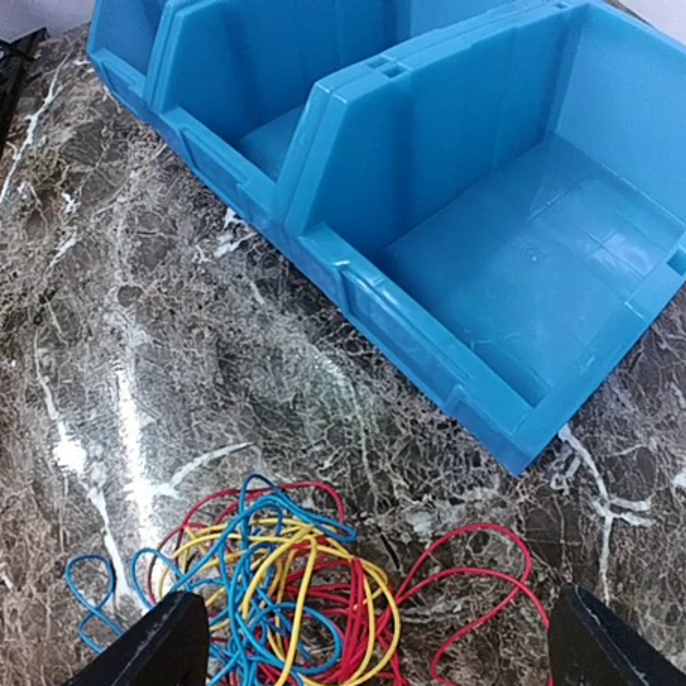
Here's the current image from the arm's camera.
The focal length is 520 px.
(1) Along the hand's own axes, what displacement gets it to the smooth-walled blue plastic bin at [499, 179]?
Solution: right: 3.1 in; up: 2.3 in; forward: 10.7 in
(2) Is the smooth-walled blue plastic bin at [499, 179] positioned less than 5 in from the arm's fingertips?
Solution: no
